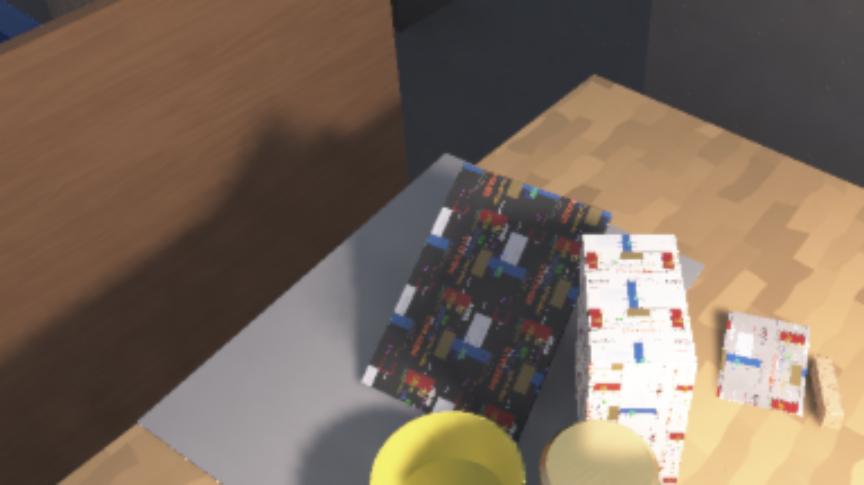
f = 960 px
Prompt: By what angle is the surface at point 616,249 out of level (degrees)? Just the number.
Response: 0

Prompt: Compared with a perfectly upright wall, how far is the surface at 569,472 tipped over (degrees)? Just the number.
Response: 90

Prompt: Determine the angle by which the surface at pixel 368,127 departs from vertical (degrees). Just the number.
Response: 0

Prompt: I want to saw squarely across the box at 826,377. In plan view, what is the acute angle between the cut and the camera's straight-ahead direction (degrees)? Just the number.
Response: 81

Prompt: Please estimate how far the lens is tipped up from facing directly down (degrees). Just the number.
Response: 46

